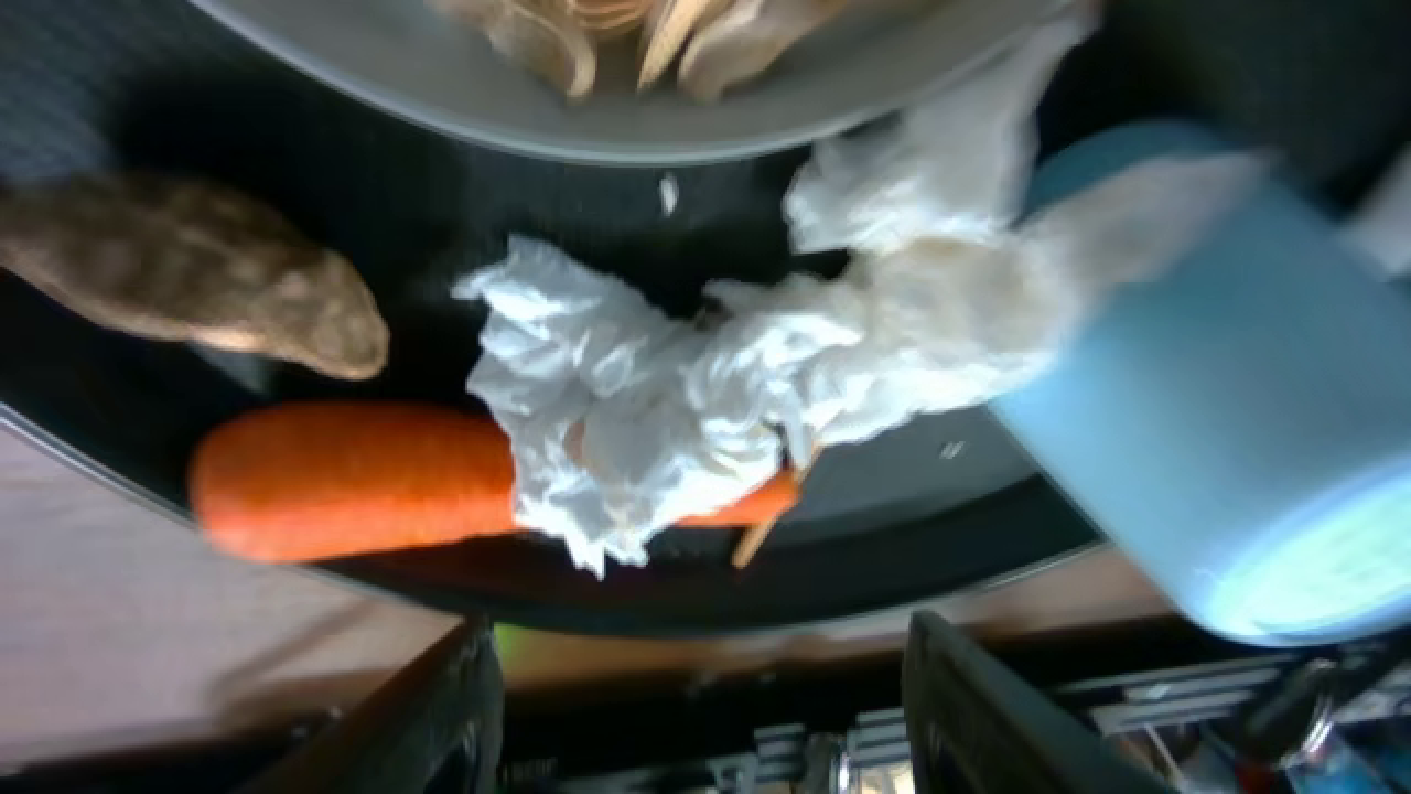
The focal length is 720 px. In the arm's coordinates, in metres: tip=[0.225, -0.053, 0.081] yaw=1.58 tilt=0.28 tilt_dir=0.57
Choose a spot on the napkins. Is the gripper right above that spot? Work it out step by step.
Napkins: at (662, 376)
Going straight down, the gripper lands at: (654, 320)
Gap right in the picture ≈ 0.000 m
Gap up in the picture ≈ -0.008 m
Picture right, in the arm's axes = (cos(yaw), sin(yaw)) = (cos(1.58), sin(1.58)) = (-0.009, 1.000)
Picture up, in the arm's axes = (-sin(yaw), cos(yaw)) = (-1.000, -0.009)
Move = gap right * picture right + gap up * picture up = 0.000 * (-0.009, 1.000) + (-0.008) * (-1.000, -0.009) = (0.008, 0.000) m
Target = tip + move = (0.225, -0.053) + (0.008, 0.000) = (0.233, -0.053) m
Distance to move = sqrt(0.008^2 + 0.000^2) = 0.008 m
Lined up (within 0.02 m)? 0.008 < 0.02, so yes
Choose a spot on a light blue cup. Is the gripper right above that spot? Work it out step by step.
Light blue cup: at (1211, 420)
Going straight down, the gripper lands at: (654, 320)
Gap right in the picture ≈ 0.093 m
Gap up in the picture ≈ 0.006 m (measured in the arm's xy plane; from this camera angle, the point appears below the landing spot)
Picture right, in the arm's axes = (cos(yaw), sin(yaw)) = (cos(1.58), sin(1.58)) = (-0.009, 1.000)
Picture up, in the arm's axes = (-sin(yaw), cos(yaw)) = (-1.000, -0.009)
Move = gap right * picture right + gap up * picture up = 0.093 * (-0.009, 1.000) + 0.006 * (-1.000, -0.009) = (-0.007, 0.093) m
Target = tip + move = (0.225, -0.053) + (-0.007, 0.093) = (0.218, 0.040) m
Distance to move = sqrt((-0.007)^2 + 0.093^2) = 0.093 m
Lined up (within 0.02 m)? 0.093 >= 0.02, so no
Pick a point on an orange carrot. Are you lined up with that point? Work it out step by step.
Orange carrot: at (331, 481)
Going straight down, the gripper lands at: (654, 320)
Gap right in the picture ≈ -0.067 m
Gap up in the picture ≈ -0.016 m
Picture right, in the arm's axes = (cos(yaw), sin(yaw)) = (cos(1.58), sin(1.58)) = (-0.009, 1.000)
Picture up, in the arm's axes = (-sin(yaw), cos(yaw)) = (-1.000, -0.009)
Move = gap right * picture right + gap up * picture up = -0.067 * (-0.009, 1.000) + (-0.016) * (-1.000, -0.009) = (0.017, -0.067) m
Target = tip + move = (0.225, -0.053) + (0.017, -0.067) = (0.242, -0.120) m
Distance to move = sqrt(0.017^2 + (-0.067)^2) = 0.069 m
Lined up (within 0.02 m)? 0.069 >= 0.02, so no
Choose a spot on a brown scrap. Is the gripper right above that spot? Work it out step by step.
Brown scrap: at (199, 265)
Going straight down, the gripper lands at: (654, 320)
Gap right in the picture ≈ -0.076 m
Gap up in the picture ≈ 0.029 m
Picture right, in the arm's axes = (cos(yaw), sin(yaw)) = (cos(1.58), sin(1.58)) = (-0.009, 1.000)
Picture up, in the arm's axes = (-sin(yaw), cos(yaw)) = (-1.000, -0.009)
Move = gap right * picture right + gap up * picture up = -0.076 * (-0.009, 1.000) + 0.029 * (-1.000, -0.009) = (-0.028, -0.076) m
Target = tip + move = (0.225, -0.053) + (-0.028, -0.076) = (0.197, -0.129) m
Distance to move = sqrt((-0.028)^2 + (-0.076)^2) = 0.081 m
Lined up (within 0.02 m)? 0.081 >= 0.02, so no
